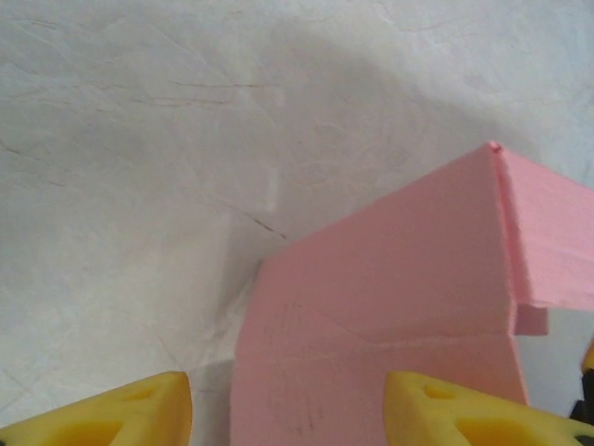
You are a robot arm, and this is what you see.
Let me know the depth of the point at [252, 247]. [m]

The depth is 0.174 meters.

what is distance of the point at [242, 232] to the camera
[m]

Maybe 0.172 meters.

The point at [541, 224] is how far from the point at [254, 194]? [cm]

I'd say 10.7 centimeters.

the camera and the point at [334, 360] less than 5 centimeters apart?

no

